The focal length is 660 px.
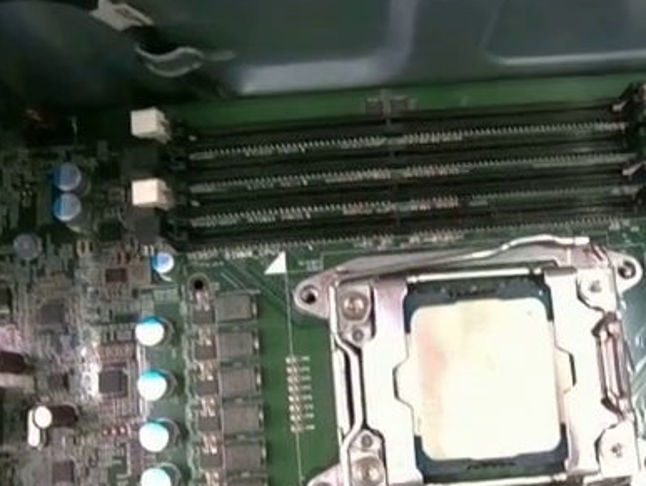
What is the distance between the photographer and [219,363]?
190 mm

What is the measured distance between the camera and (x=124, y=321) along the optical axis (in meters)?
0.196

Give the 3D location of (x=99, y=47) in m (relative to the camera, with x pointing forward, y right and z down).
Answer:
(0.183, -0.059, -0.051)

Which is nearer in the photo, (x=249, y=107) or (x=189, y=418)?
(x=189, y=418)

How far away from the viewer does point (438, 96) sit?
0.208 m

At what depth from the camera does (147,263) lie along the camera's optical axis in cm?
20.0

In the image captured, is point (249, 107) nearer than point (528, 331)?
No

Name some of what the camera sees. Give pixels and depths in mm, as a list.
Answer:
- socket (483, 379): 180 mm

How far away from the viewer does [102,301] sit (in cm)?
19.8

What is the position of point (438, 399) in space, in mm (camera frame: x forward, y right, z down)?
(180, 32, 44)

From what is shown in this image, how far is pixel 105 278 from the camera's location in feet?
0.654

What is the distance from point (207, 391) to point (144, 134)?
74 mm

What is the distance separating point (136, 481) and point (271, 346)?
54 millimetres

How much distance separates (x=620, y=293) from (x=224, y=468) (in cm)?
12.6

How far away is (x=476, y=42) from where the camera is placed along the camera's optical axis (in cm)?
19.2

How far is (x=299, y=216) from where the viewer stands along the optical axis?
0.658 ft

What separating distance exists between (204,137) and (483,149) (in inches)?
3.30
